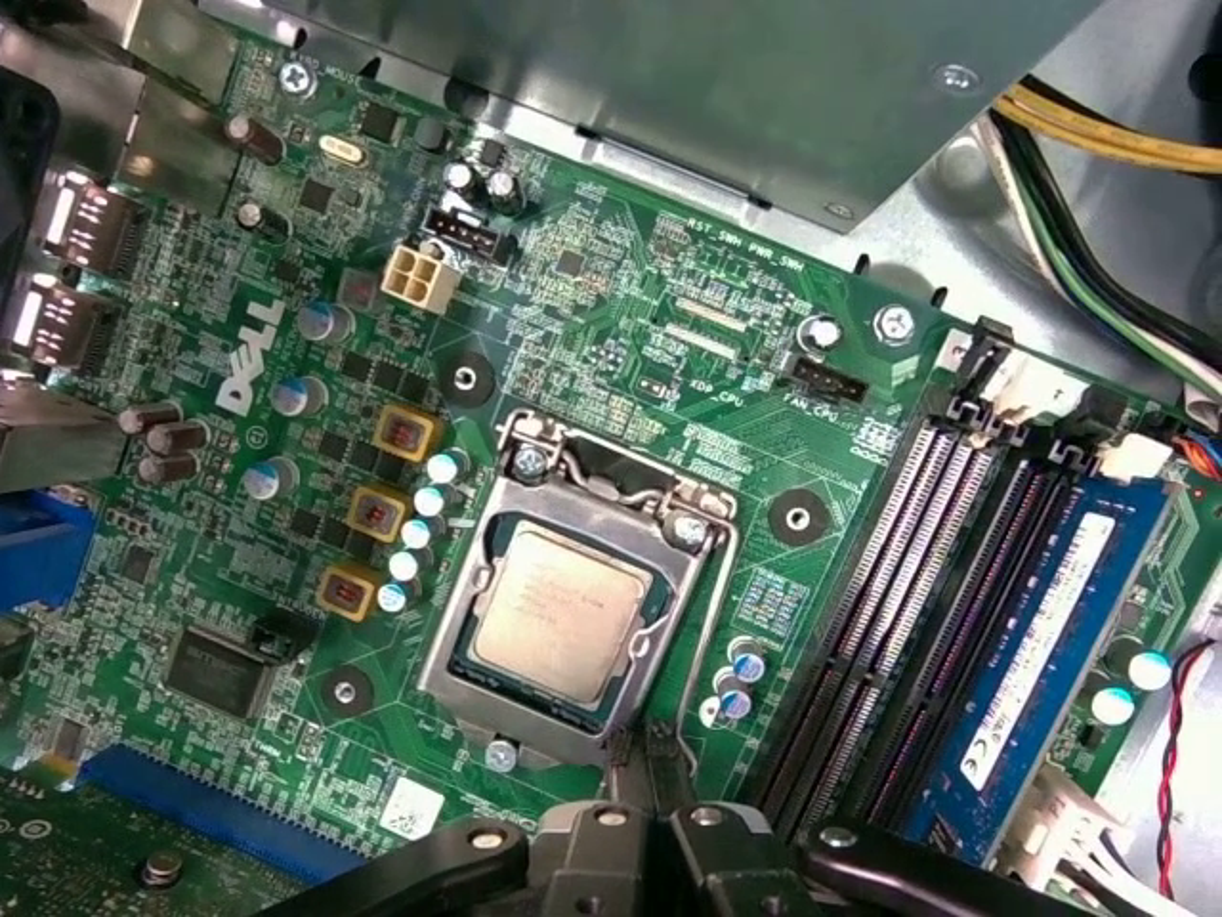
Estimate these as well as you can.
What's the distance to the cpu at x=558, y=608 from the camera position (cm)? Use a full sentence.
Seen from the camera, the cpu at x=558, y=608 lies at a depth of 15.7 centimeters.
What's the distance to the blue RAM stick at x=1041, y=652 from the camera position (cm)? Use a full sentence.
Seen from the camera, the blue RAM stick at x=1041, y=652 lies at a depth of 13.3 centimeters.
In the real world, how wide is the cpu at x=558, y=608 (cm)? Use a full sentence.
To grasp the cpu at x=558, y=608, the gripper must open about 3.0 centimeters.
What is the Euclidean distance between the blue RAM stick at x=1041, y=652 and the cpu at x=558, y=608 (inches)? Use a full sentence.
The cpu at x=558, y=608 lies at a distance from the blue RAM stick at x=1041, y=652 of about 3.6 inches.
